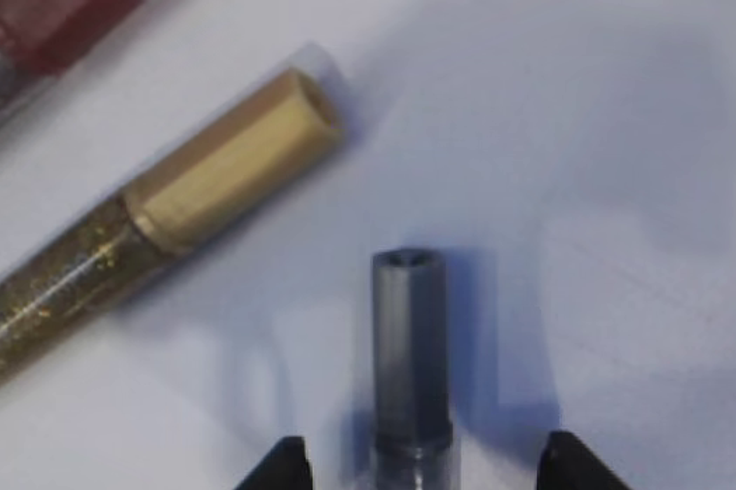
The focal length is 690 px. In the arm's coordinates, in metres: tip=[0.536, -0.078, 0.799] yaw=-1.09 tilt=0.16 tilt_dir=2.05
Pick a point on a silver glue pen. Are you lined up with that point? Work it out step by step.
Silver glue pen: at (411, 422)
Going straight down, the gripper lands at: (419, 453)
Error right in the picture ≈ -0.001 m
Error up in the picture ≈ 0.012 m
Picture right, in the arm's axes = (cos(yaw), sin(yaw)) = (cos(-1.09), sin(-1.09)) = (0.462, -0.887)
Picture up, in the arm's axes = (-sin(yaw), cos(yaw)) = (0.887, 0.462)
Move = error right × picture right + error up × picture up = -0.001 × (0.462, -0.887) + 0.012 × (0.887, 0.462) = (0.010, 0.006) m
Target = tip + move = (0.536, -0.078) + (0.010, 0.006) = (0.546, -0.072) m
Distance to move = √(0.010² + 0.006²) = 0.012 m
Lined up (within 0.02 m)? 0.012 < 0.02, so yes
